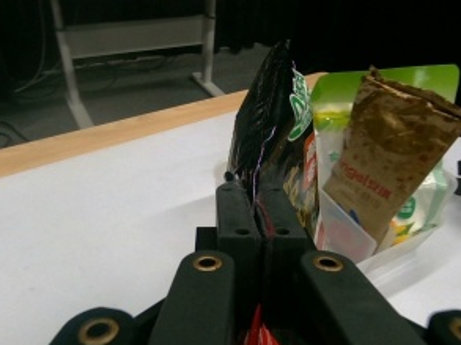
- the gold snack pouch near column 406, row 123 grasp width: 7.9 centimetres
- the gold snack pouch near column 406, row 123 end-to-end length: 12.7 centimetres
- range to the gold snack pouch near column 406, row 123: 27.3 centimetres
